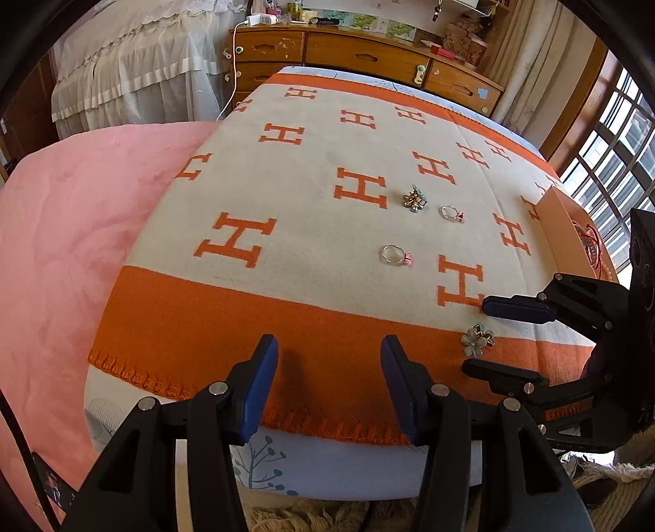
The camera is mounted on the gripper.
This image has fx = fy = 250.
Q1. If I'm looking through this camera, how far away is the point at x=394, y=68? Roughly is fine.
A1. That's 0.71 m.

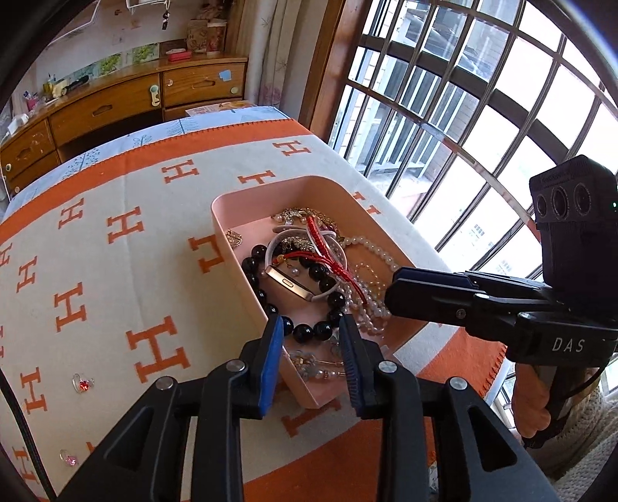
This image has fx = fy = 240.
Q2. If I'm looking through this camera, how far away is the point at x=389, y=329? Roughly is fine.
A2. That's 0.19 m.

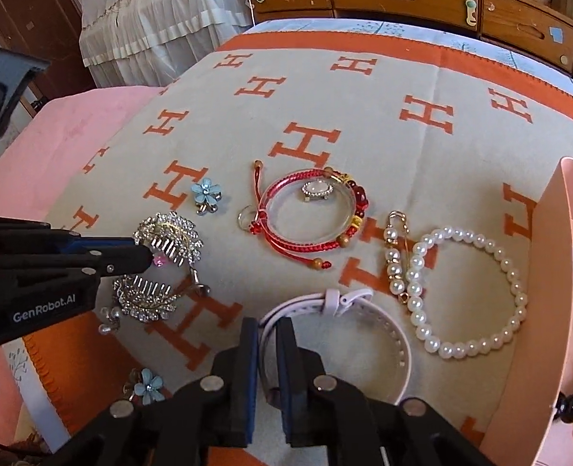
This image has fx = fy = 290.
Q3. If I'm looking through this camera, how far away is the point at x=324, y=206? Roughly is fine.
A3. That's 0.18 m.

